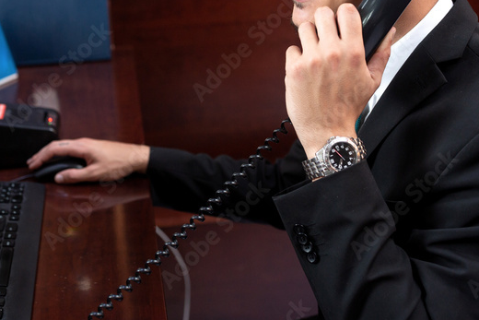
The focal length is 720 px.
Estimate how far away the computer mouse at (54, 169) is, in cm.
154.5
